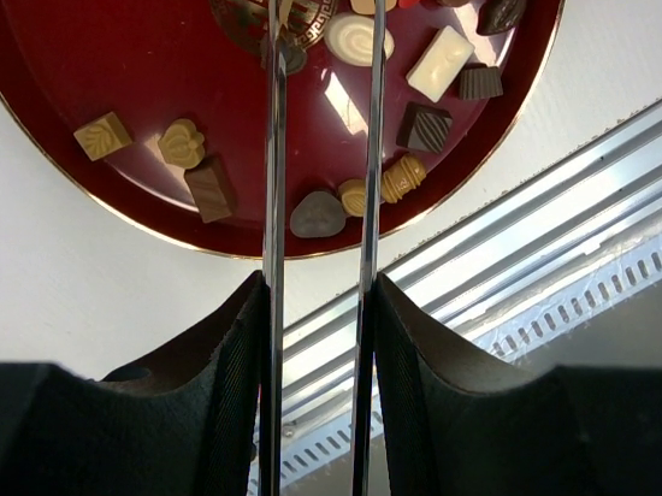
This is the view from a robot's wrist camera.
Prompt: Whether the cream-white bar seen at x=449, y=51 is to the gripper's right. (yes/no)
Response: yes

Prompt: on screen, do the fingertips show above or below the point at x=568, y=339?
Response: above

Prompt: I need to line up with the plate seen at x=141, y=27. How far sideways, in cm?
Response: 9.6 to the left

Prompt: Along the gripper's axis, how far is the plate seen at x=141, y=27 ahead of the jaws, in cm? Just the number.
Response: 16.3

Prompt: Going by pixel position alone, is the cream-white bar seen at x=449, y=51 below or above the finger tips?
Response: above

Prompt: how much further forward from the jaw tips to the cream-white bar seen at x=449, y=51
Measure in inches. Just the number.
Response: 6.1

